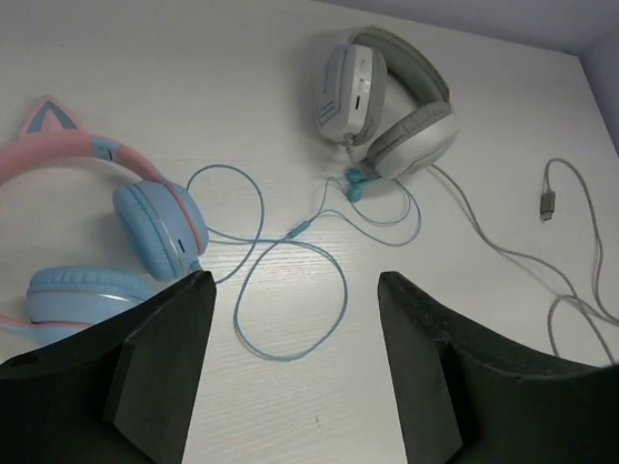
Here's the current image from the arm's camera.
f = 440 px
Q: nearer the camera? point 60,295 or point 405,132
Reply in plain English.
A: Point 60,295, it seems.
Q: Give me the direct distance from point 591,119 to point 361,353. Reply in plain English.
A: Estimated: 64.8 cm.
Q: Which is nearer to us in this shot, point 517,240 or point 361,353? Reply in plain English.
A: The closer one is point 361,353.
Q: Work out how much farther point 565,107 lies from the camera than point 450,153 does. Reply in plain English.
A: My estimate is 15.8 cm.
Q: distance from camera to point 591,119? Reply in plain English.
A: Looks like 76.9 cm.
